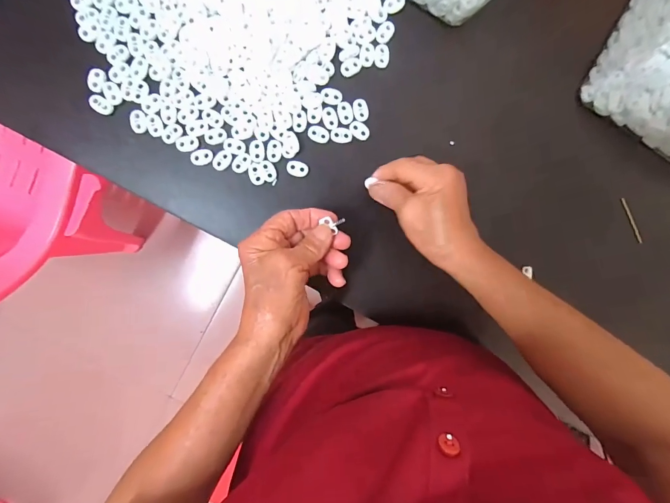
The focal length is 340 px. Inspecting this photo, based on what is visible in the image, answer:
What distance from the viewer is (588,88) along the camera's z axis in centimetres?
36.7

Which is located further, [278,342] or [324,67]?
[324,67]

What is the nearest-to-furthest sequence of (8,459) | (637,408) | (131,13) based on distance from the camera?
(637,408) → (131,13) → (8,459)

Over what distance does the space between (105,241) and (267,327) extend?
93.7 centimetres

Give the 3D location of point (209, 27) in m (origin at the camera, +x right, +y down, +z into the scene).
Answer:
(-0.123, -0.220, 0.333)

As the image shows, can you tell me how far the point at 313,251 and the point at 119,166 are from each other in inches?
9.23

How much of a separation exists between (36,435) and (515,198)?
6.321ft

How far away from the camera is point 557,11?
0.362 m

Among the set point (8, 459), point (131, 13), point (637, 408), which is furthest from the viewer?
point (8, 459)

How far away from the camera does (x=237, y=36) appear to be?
1.100 feet

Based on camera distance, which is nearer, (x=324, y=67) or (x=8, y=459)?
(x=324, y=67)

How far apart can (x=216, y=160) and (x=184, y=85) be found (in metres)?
0.081

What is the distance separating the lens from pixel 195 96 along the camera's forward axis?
0.350 m

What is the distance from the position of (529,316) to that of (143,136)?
401 millimetres

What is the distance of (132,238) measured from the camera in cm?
105.8

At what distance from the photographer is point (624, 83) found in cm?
35.4

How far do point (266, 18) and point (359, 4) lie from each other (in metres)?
0.097

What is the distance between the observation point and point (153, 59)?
343 mm

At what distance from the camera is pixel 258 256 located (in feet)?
0.865

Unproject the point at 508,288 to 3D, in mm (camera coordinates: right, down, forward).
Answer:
(139, 30, 272)

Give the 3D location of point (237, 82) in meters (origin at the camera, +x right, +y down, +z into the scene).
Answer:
(-0.099, -0.172, 0.344)

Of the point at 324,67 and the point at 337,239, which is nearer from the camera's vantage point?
the point at 337,239

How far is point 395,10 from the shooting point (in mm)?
355
